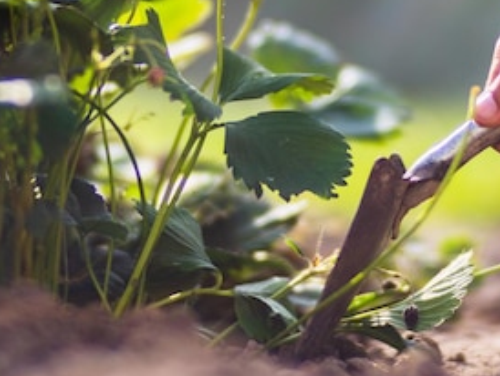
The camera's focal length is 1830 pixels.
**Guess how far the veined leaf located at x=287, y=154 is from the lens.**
1074mm

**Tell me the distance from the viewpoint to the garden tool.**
1117mm

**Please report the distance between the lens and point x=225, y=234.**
1290mm

